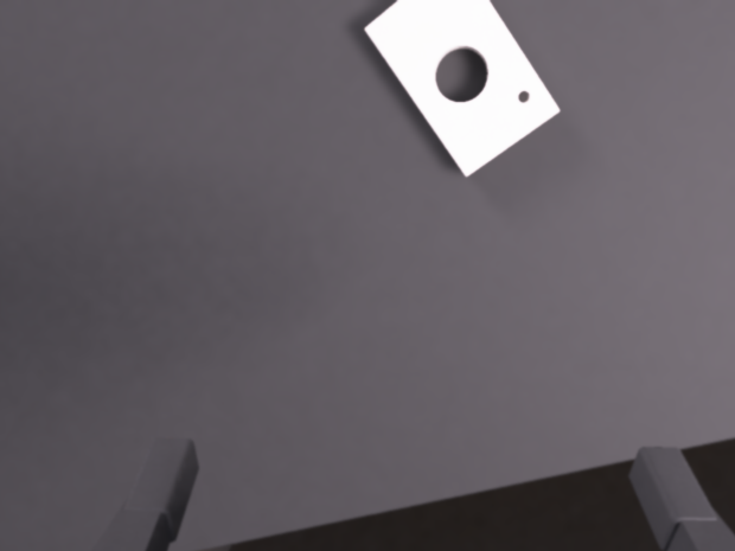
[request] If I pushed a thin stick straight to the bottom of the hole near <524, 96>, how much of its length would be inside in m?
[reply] Around 0.008m
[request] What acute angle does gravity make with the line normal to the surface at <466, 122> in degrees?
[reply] Around 0 deg
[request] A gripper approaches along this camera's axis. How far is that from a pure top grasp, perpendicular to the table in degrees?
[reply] Around 18 deg
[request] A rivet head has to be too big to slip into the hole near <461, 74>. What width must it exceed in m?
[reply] Around 0.022m
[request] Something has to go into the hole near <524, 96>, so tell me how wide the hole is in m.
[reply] Around 0.005m
